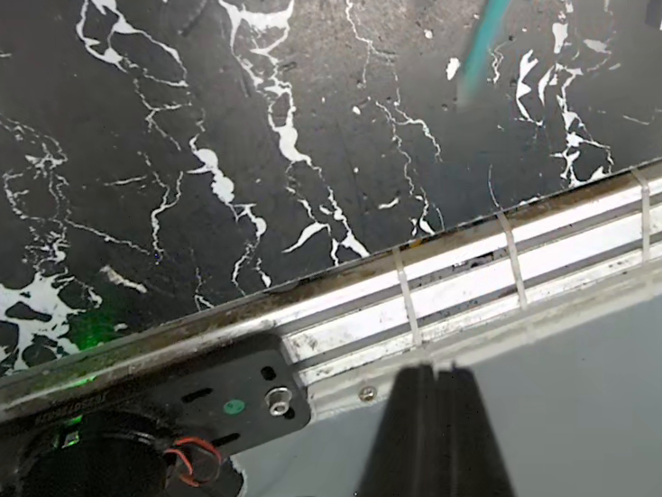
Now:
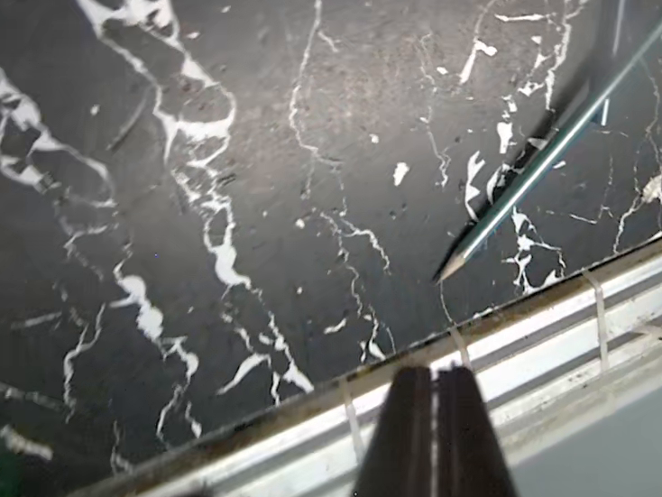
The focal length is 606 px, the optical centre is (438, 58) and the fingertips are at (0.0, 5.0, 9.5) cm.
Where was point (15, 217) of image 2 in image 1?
[101, 92]
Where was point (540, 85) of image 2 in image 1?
out of view
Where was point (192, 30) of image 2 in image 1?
out of view
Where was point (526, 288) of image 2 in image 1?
[572, 181]
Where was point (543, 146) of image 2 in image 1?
[599, 48]
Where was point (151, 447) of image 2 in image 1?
[228, 291]
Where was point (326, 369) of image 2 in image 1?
[380, 239]
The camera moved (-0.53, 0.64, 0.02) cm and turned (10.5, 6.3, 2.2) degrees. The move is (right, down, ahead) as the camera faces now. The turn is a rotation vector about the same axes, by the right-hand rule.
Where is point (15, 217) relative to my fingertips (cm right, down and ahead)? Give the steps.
Same point in image 1: (101, 92)
Lens distortion: small
Without the rotation = (101, 92) rotated by (-10.5, -6.3, -2.2) degrees = (-1, 229)
Parallax in x = -1 - 15 = -16 px
Pixels from centre = -1 - 438 = -439 px
Depth = (focal length × move right - pixels from centre × move ahead) / parallax = (606 × (-0.53) - (-439) × 0.02) / (-16) = (-321.18 - (-8.78)) / (-16) = -312.4 / (-16) = 19.5 cm
Right of the camera ≈ -13.6 cm
Down from the camera ≈ 4.8 cm
From the fingertips = (right, down, depth) - fingertips = (-13.6, 4.8, 19.5) - (0.0, 5.0, 9.5) = (-13.6, -0.2, 10.0) cm
Between the fingers? no
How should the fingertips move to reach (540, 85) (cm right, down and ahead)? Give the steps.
Same point in image 1: out of view, so can't triangulate
Depth ≈ 26.6 cm
Right of the camera = (x - centre x) × depth / focal length = (540 - 438) × 26.6 / 606 = 4.5 cm
Down from the camera = (y - centre y) × depth / focal length = (85 - 58) × 26.6 / 606 = 1.2 cm
From the fingertips = (right, down, depth) - fingertips = (4.5, 1.2, 26.6) - (0.0, 5.0, 9.5) = (4.5, -3.8, 17.1) cm
Between the fingers? no
